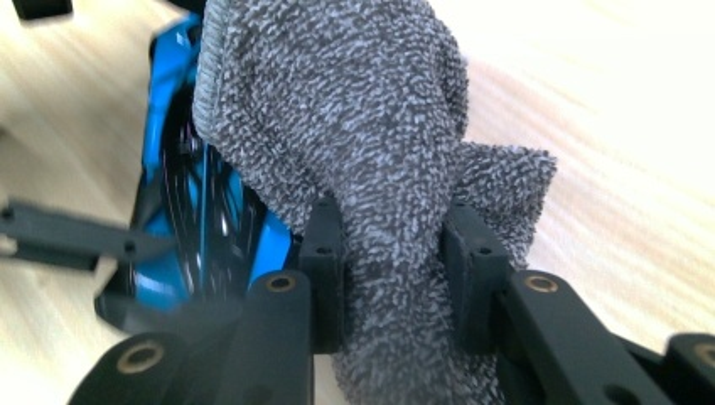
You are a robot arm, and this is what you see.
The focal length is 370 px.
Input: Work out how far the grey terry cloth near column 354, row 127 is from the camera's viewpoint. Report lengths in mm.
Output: 81 millimeters
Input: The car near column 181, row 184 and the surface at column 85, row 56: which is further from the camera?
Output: The surface at column 85, row 56
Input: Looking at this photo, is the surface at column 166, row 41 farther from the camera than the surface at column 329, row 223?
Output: Yes
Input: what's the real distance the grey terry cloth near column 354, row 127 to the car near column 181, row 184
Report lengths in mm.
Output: 76 millimeters
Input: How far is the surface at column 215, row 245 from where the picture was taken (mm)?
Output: 118 millimeters
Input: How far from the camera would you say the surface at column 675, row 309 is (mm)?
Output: 124 millimeters
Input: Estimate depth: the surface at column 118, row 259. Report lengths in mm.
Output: 106 millimeters
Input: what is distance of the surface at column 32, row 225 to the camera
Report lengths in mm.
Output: 95 millimeters
